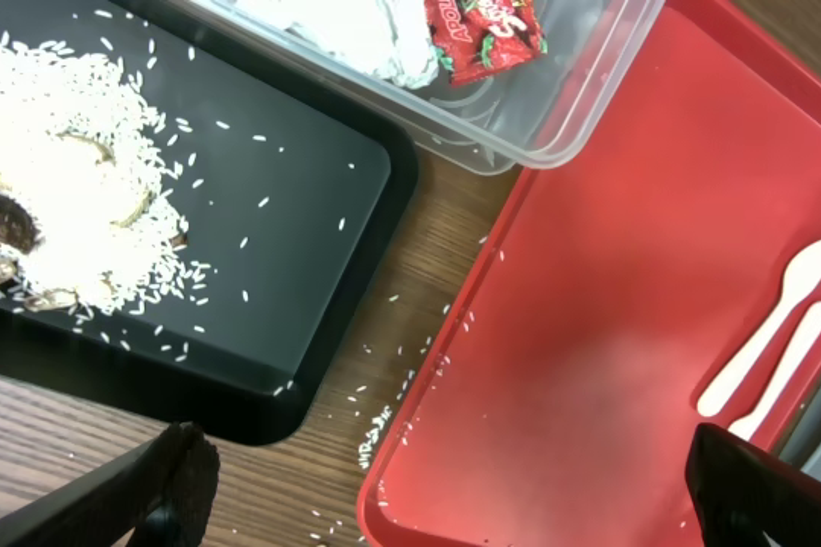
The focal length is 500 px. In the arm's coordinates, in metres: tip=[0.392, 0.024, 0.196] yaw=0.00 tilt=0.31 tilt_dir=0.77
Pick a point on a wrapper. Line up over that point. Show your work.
Wrapper: pixel (482, 35)
Going straight down, the gripper lands at: (372, 255)
Gap right in the image ~ 0.049 m
Gap up in the image ~ 0.109 m
Image right, in the arm's axes = (cos(yaw), sin(yaw)) = (cos(0.00), sin(0.00)) = (1.000, 0.000)
Image up, in the arm's axes = (-sin(yaw), cos(yaw)) = (0.000, 1.000)
Move = gap right * image right + gap up * image up = 0.049 * (1.000, 0.000) + 0.109 * (0.000, 1.000) = (0.049, 0.109) m
Goal = tip + move = (0.392, 0.024) + (0.049, 0.109) = (0.441, 0.133) m
Distance to move = sqrt(0.049**2 + 0.109**2) = 0.120 m
Lined up already (within 0.02 m)? 0.120 >= 0.02, so no
